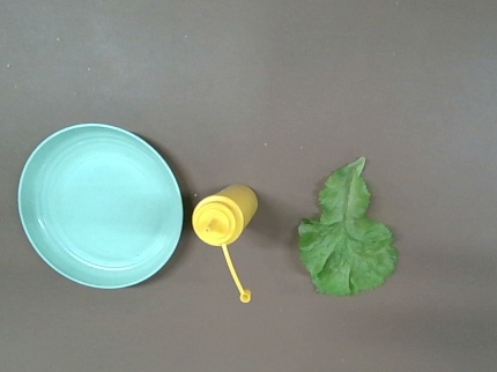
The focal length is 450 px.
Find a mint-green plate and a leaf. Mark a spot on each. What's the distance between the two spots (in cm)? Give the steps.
Mint-green plate: at (99, 194), depth: about 54.5 cm
Leaf: at (349, 254), depth: about 55.1 cm
Difference across the image: about 31.4 cm
Depth difference = 55.1 - 54.5 = 0.6 cm
Distance = sqrt(difference across the image^2 + depth difference^2) = sqrt(31.4^2 + 0.6^2) = 31.4 cm
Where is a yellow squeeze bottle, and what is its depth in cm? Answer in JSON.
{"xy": [220, 217], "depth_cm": 39.9}
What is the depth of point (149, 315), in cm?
58.5
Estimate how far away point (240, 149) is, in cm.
53.5
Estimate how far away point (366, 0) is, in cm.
49.5
